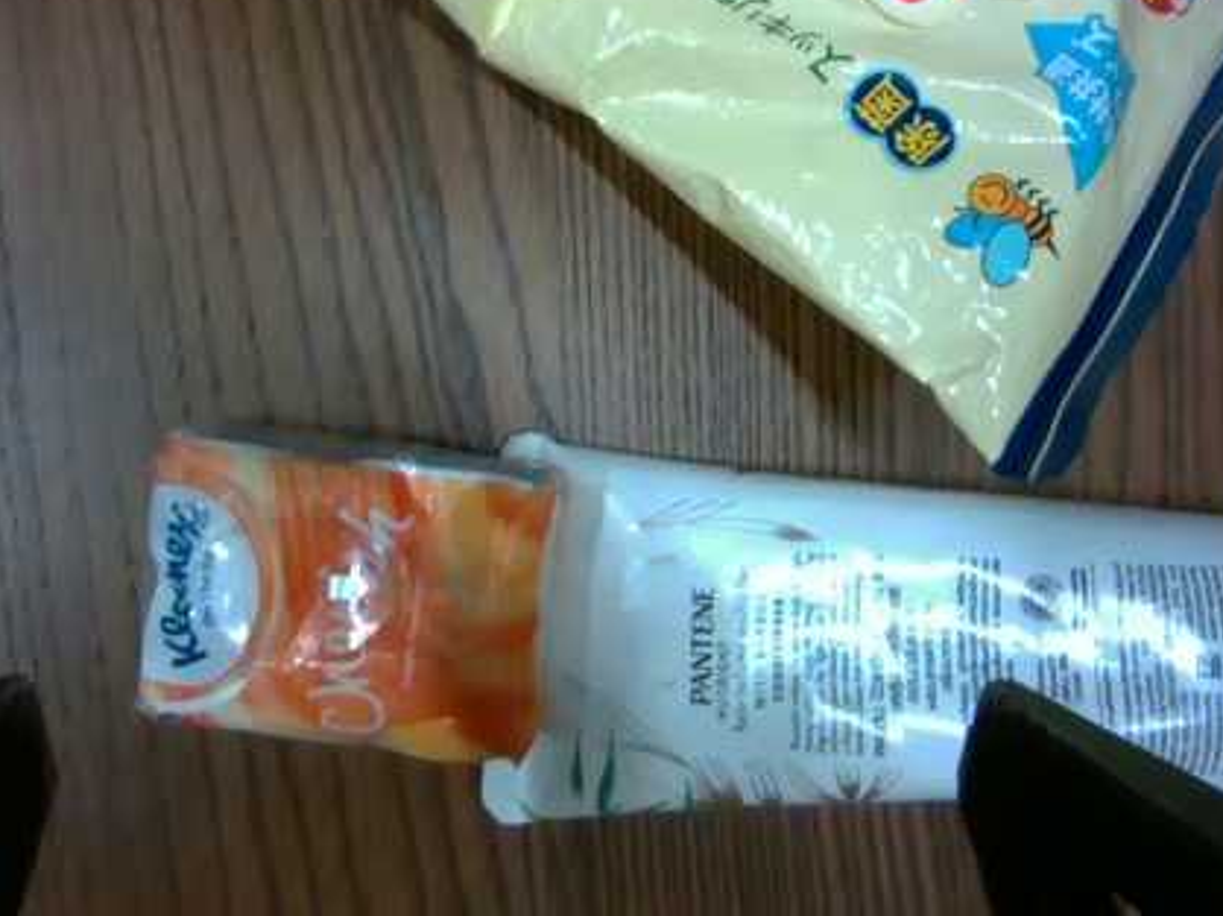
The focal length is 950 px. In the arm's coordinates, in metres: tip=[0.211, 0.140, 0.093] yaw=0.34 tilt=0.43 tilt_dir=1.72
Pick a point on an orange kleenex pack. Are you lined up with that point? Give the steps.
Orange kleenex pack: at (340, 621)
Spot straight below the gripper: (467, 583)
Offset right in the image ≈ -0.021 m
Offset up in the image ≈ -0.006 m
Image right, in the arm's axes = (cos(yaw), sin(yaw)) = (cos(0.34), sin(0.34)) = (0.943, 0.333)
Image up, in the arm's axes = (-sin(yaw), cos(yaw)) = (-0.333, 0.943)
Move = offset right * image right + offset up * image up = -0.021 * (0.943, 0.333) + (-0.006) * (-0.333, 0.943) = (-0.018, -0.013) m
Goal = tip + move = (0.211, 0.140) + (-0.018, -0.013) = (0.193, 0.127) m
Length of the move = sqrt((-0.018)^2 + (-0.013)^2) = 0.022 m
Lined up (within 0.02 m)? 0.022 >= 0.02, so no
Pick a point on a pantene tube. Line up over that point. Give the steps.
Pantene tube: at (1037, 654)
Spot straight below the gripper: (467, 583)
Offset right in the image ≈ 0.103 m
Offset up in the image ≈ -0.013 m
Image right, in the arm's axes = (cos(yaw), sin(yaw)) = (cos(0.34), sin(0.34)) = (0.943, 0.333)
Image up, in the arm's axes = (-sin(yaw), cos(yaw)) = (-0.333, 0.943)
Move = offset right * image right + offset up * image up = 0.103 * (0.943, 0.333) + (-0.013) * (-0.333, 0.943) = (0.101, 0.022) m
Goal = tip + move = (0.211, 0.140) + (0.101, 0.022) = (0.312, 0.162) m
Length of the move = sqrt(0.101^2 + 0.022^2) = 0.103 m
Lined up before moving (within 0.02 m)? 0.103 >= 0.02, so no
